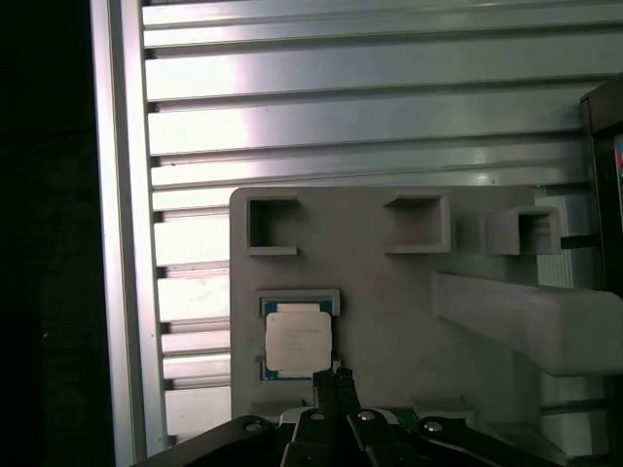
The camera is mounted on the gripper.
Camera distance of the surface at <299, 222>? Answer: Estimated at 27.2 cm.
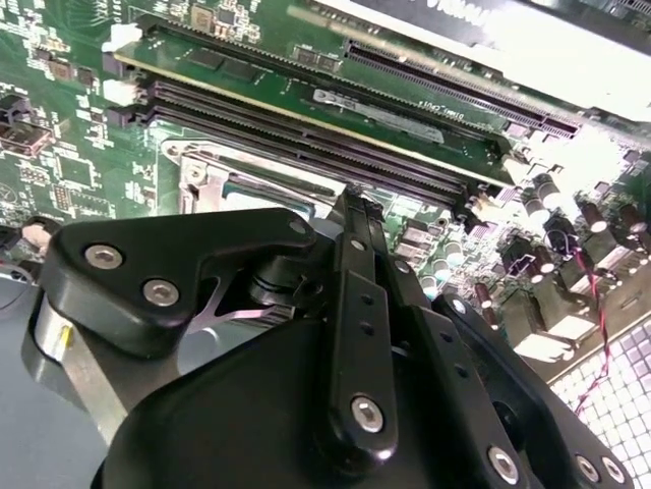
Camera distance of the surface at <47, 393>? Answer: Estimated at 20.4 cm.
